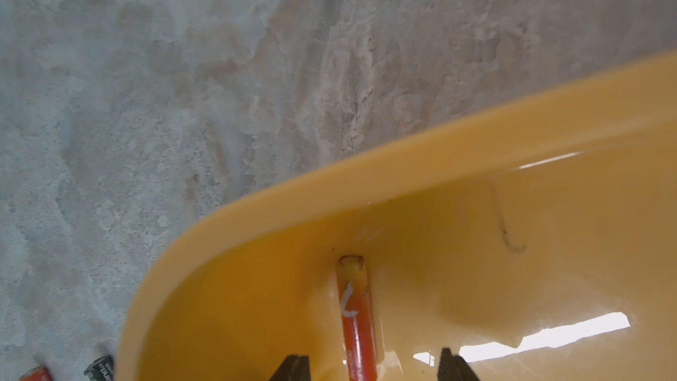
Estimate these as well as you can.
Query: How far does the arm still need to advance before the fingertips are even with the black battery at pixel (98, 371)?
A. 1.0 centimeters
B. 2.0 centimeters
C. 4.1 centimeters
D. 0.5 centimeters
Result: C. 4.1 centimeters
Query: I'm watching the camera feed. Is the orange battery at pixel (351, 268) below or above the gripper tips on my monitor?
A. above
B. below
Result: A. above
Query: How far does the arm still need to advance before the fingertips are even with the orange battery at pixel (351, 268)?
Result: 2.0 centimeters
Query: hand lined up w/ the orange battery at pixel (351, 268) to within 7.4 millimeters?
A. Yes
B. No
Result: B. No
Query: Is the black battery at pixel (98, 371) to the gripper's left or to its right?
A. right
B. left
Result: B. left
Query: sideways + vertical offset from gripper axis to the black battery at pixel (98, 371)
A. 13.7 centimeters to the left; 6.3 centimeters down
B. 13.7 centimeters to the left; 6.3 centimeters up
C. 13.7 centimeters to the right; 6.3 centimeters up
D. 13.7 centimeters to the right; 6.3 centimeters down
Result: A. 13.7 centimeters to the left; 6.3 centimeters down
